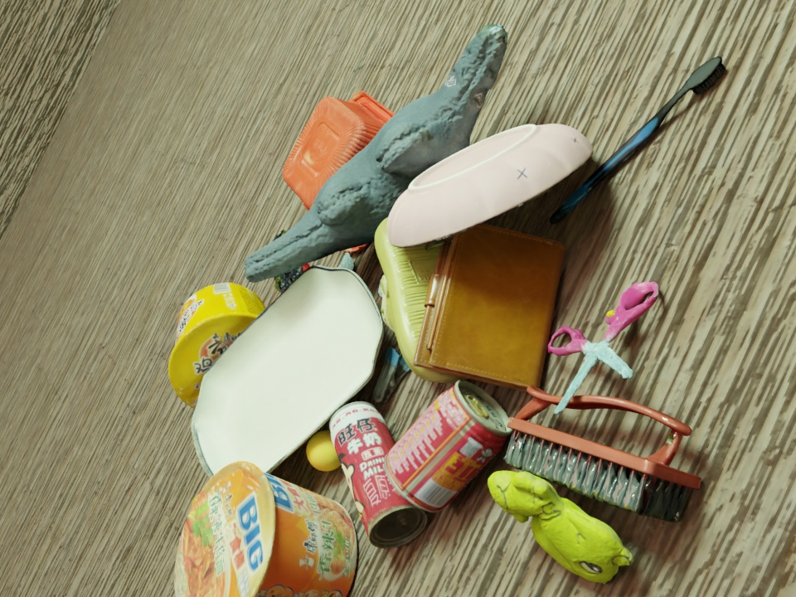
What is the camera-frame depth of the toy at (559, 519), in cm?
51.9
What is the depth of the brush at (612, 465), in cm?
53.3
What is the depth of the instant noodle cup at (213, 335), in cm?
90.0
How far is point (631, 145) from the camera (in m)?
0.631
